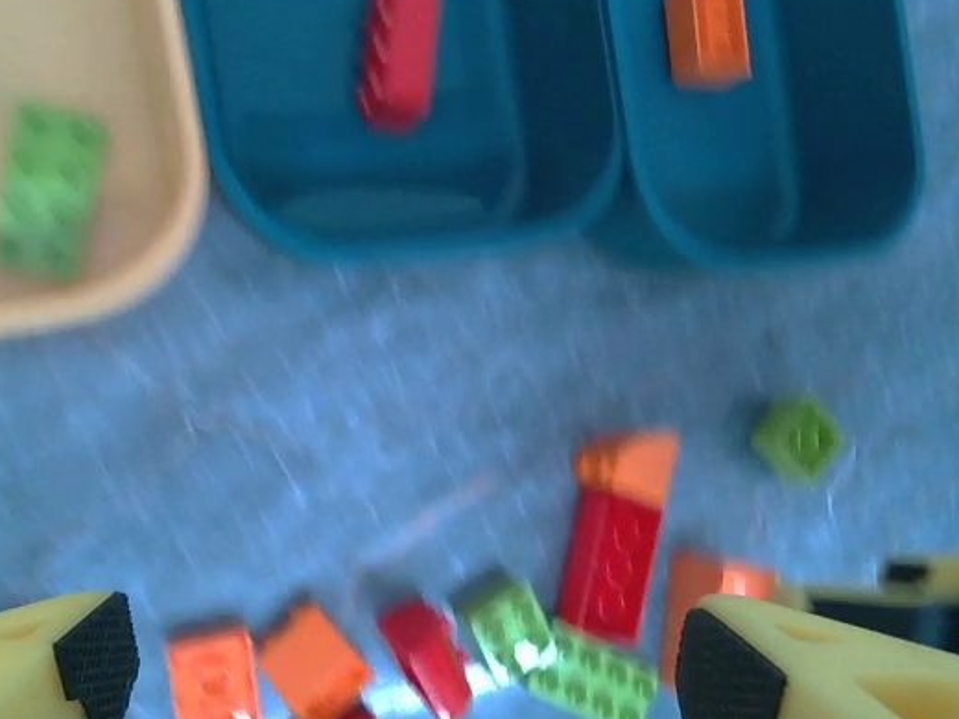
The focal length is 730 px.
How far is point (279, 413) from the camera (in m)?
0.306
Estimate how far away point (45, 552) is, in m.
0.276
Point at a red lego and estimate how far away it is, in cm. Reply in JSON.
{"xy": [401, 32], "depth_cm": 29.4}
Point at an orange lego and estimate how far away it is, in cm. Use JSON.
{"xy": [707, 21], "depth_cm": 35.1}
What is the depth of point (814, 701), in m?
0.065
